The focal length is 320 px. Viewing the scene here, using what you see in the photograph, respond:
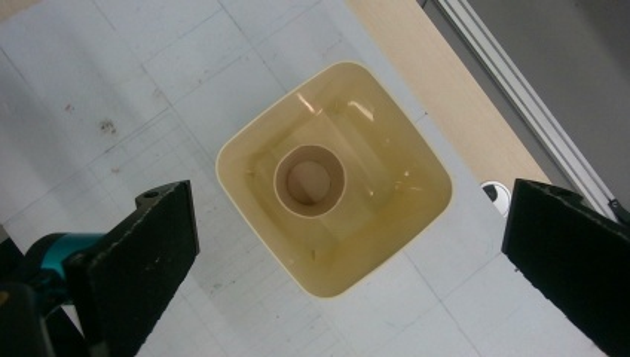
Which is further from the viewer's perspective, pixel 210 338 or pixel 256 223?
pixel 210 338

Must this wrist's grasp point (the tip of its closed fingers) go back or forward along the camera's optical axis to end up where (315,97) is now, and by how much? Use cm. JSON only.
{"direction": "forward", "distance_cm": 21.2}

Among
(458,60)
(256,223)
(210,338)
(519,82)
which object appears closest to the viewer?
(256,223)

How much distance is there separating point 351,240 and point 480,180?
0.645ft

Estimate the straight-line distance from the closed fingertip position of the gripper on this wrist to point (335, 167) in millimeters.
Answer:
244

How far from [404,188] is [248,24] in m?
0.282

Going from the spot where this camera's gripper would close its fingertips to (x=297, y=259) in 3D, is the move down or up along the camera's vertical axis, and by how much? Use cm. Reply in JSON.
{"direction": "down", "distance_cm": 7.8}

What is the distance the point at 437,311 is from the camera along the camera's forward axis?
1.333 ft

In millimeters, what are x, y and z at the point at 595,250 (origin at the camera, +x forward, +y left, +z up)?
(66, -57, -15)

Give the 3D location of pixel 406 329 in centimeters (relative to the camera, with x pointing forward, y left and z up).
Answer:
(40.2, -11.5, -18.9)

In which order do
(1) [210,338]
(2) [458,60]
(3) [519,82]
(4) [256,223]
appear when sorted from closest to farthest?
1. (4) [256,223]
2. (1) [210,338]
3. (2) [458,60]
4. (3) [519,82]

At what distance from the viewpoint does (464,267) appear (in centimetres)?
41.0

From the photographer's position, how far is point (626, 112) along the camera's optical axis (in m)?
1.115

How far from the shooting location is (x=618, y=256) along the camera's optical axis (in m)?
0.061

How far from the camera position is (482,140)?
434mm

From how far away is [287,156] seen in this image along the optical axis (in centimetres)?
33.0

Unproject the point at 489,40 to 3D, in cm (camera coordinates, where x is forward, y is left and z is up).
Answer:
(108.4, -59.2, 46.3)

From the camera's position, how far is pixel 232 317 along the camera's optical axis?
0.390m

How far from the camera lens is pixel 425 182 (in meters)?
0.278

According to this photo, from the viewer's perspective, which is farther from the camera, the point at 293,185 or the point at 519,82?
the point at 519,82

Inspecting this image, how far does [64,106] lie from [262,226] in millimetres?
303

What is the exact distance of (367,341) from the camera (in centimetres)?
39.9

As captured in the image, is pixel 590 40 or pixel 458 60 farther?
pixel 590 40

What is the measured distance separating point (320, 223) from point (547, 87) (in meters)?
1.132

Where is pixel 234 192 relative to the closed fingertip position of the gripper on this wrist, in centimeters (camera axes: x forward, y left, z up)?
(16.8, 7.9, -0.6)

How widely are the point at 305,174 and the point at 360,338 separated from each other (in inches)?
8.42

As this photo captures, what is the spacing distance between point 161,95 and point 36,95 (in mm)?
149
